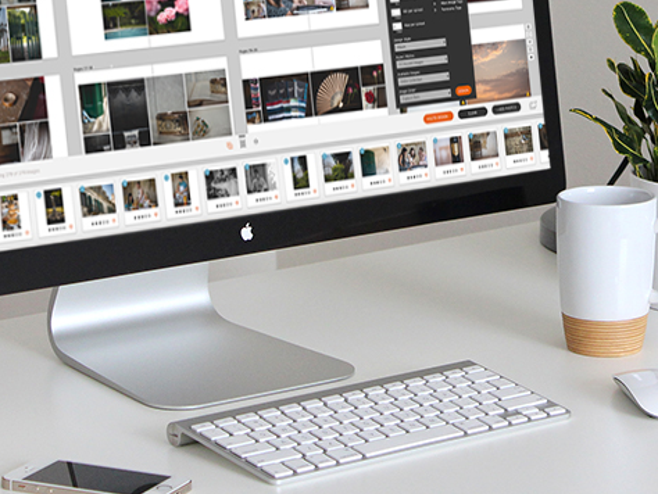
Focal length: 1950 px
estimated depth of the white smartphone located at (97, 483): 1.20 meters.
